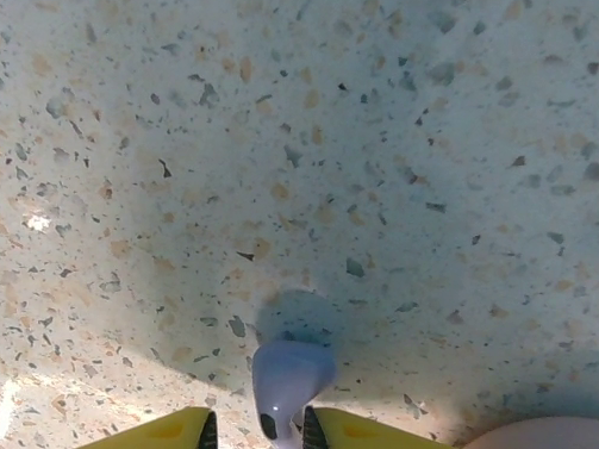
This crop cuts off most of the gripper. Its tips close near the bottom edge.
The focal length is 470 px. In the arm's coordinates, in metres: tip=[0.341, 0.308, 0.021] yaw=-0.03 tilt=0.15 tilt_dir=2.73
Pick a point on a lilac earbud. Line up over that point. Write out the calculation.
Lilac earbud: pixel (292, 370)
Going straight down, the gripper lands at: (259, 429)
Offset right in the image: about 0.007 m
Offset up in the image: about 0.013 m
Image right, in the arm's axes = (cos(yaw), sin(yaw)) = (cos(-0.03), sin(-0.03)) = (1.000, -0.030)
Image up, in the arm's axes = (-sin(yaw), cos(yaw)) = (0.030, 1.000)
Move = offset right * image right + offset up * image up = 0.007 * (1.000, -0.030) + 0.013 * (0.030, 1.000) = (0.007, 0.013) m
Target = tip + move = (0.341, 0.308) + (0.007, 0.013) = (0.348, 0.321) m
Length of the move = sqrt(0.007^2 + 0.013^2) = 0.015 m
Lined up to begin with (within 0.02 m)? 0.015 < 0.02, so yes
